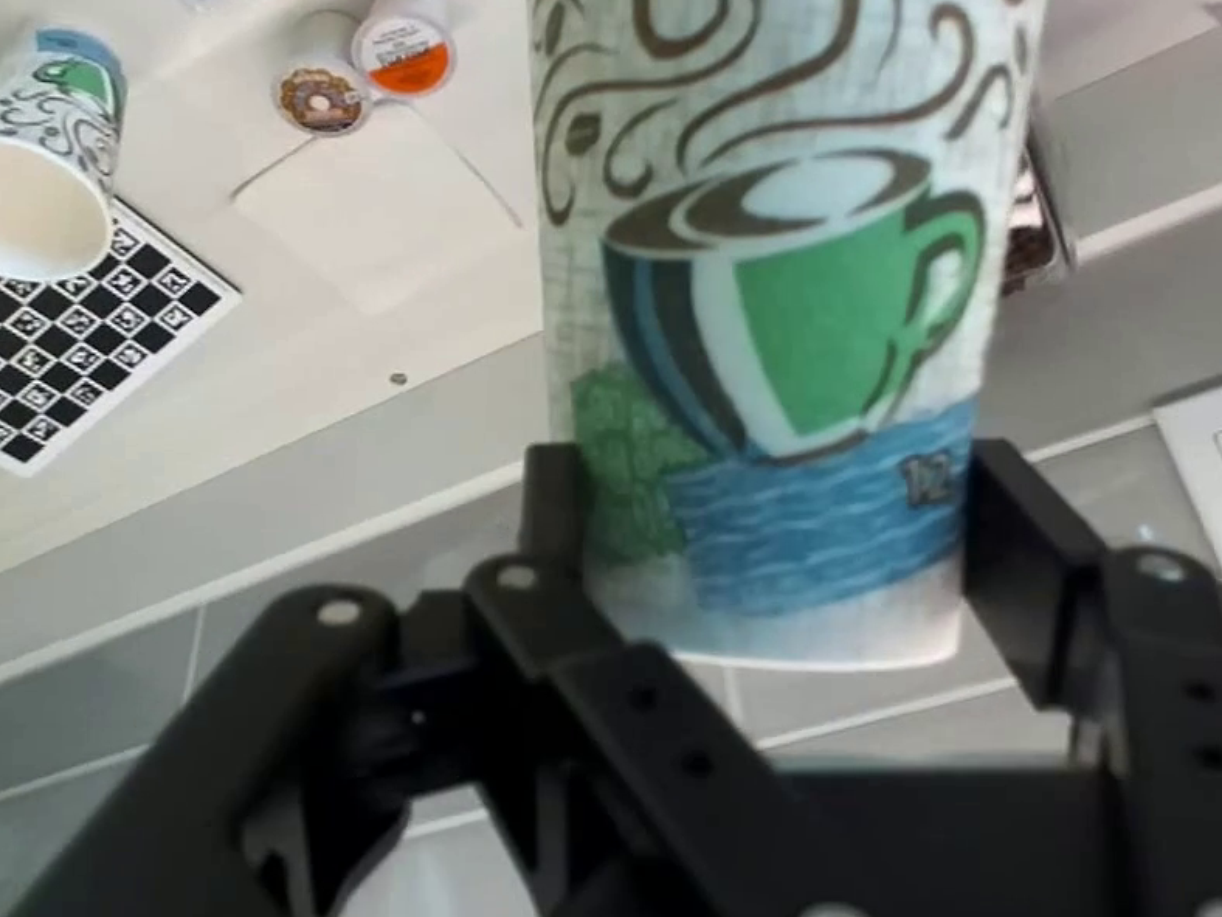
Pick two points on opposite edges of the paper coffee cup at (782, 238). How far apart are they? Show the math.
True span ≈ 5.8 cm
Endpoints: (541, 238), (1005, 238)
Span in the image = 1005 − 541 = 464 px
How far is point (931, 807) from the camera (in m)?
0.09
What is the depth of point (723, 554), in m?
0.14
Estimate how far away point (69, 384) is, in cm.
74.7
